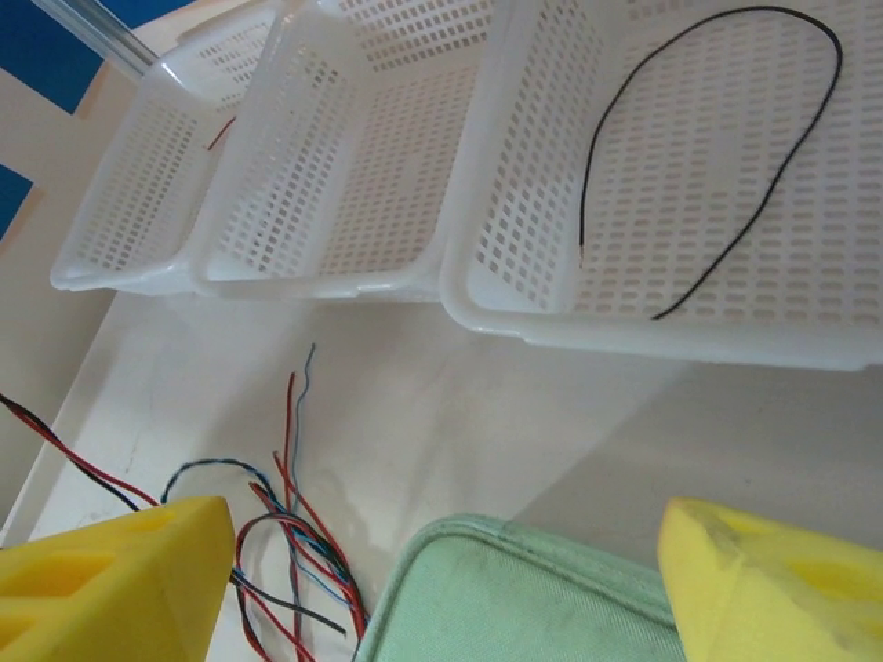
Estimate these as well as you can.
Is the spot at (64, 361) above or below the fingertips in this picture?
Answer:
Above
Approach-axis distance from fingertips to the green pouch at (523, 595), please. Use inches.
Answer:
3.8 in
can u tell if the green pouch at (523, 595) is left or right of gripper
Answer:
Right
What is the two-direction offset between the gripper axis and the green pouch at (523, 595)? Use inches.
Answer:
1.4 in right, 5.7 in down
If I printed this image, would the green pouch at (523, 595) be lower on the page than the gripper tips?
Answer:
Yes
